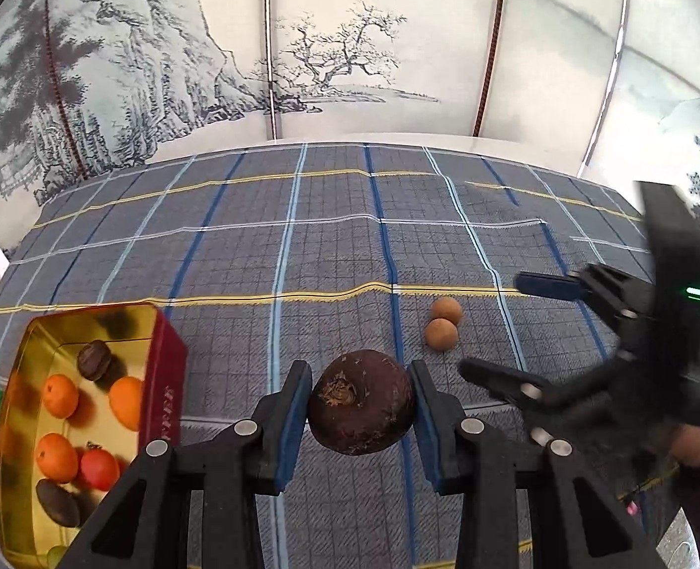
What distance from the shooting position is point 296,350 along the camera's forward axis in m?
0.224

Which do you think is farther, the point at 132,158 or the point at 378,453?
the point at 132,158

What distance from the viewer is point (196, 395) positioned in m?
0.195

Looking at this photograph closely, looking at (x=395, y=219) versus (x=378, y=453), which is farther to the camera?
(x=395, y=219)

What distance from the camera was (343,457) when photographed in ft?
0.556

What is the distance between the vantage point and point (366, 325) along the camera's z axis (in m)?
0.235

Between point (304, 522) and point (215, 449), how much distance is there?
128 mm

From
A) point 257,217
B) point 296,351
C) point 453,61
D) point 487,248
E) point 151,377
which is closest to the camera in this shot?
point 151,377

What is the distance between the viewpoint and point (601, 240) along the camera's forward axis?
343mm

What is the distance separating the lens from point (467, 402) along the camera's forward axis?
196mm

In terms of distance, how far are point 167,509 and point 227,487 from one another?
0.017 m

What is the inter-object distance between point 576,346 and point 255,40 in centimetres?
71.4

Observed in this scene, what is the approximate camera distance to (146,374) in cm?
15.2

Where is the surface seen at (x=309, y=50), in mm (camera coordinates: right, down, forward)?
(-87, -477, 489)

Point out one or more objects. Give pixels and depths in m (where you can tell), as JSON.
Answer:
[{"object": "plaid cloth", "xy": [312, 261], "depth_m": 0.287}, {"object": "red tin", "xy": [165, 391], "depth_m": 0.169}, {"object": "tomato", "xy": [99, 469]}, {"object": "dark purple fruit", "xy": [362, 403], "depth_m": 0.094}, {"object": "painted landscape screen", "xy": [337, 52], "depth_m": 0.500}]

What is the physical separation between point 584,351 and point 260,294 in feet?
0.998

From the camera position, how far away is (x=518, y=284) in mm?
211

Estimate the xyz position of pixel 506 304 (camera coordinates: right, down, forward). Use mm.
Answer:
(145, 18, 257)
